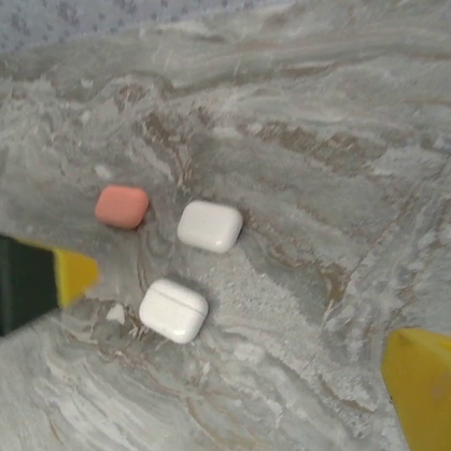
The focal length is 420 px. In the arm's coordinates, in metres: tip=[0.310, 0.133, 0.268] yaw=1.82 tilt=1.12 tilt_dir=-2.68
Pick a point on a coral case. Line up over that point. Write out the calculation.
Coral case: pixel (123, 206)
Where the gripper would land: (329, 444)
Error right in the picture ≈ -0.158 m
Error up in the picture ≈ 0.221 m
Picture right, in the arm's axes = (cos(yaw), sin(yaw)) = (cos(1.82), sin(1.82)) = (-0.247, 0.969)
Picture up, in the arm's axes = (-sin(yaw), cos(yaw)) = (-0.969, -0.247)
Move = error right × picture right + error up × picture up = -0.158 × (-0.247, 0.969) + 0.221 × (-0.969, -0.247) = (-0.175, -0.208) m
Goal = tip + move = (0.310, 0.133) + (-0.175, -0.208) = (0.135, -0.075) m
Distance to move = √((-0.175)² + (-0.208)²) = 0.272 m
Lined up already (within 0.02 m)? 0.272 ≥ 0.02, so no
